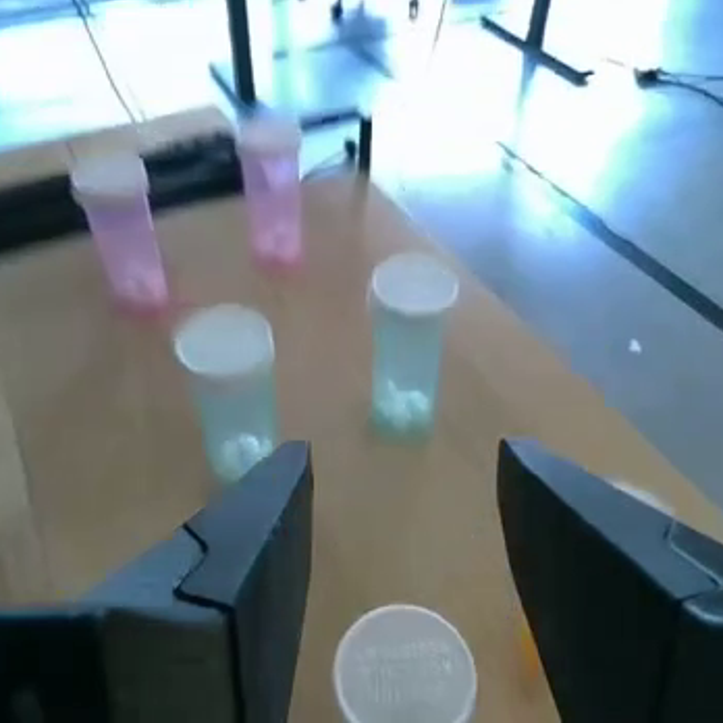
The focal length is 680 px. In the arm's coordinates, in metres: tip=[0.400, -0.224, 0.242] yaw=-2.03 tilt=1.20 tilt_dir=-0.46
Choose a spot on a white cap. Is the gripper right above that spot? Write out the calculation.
White cap: pixel (406, 661)
Going straight down, the gripper lands at: (389, 699)
Error right in the image: about 0.000 m
Error up in the image: about -0.016 m (measured in the arm's xy plane; from this camera angle, the point appears above the landing spot)
Image right, in the arm's axes = (cos(yaw), sin(yaw)) = (cos(-2.03), sin(-2.03)) = (-0.443, -0.896)
Image up, in the arm's axes = (-sin(yaw), cos(yaw)) = (0.896, -0.443)
Move = error right * image right + error up * image up = 0.000 * (-0.443, -0.896) + (-0.016) * (0.896, -0.443) = (-0.014, 0.007) m
Target = tip + move = (0.400, -0.224) + (-0.014, 0.007) = (0.386, -0.217) m
Length of the move = sqrt((-0.014)^2 + 0.007^2) = 0.016 m
Lined up (within 0.02 m)? 0.016 < 0.02, so yes
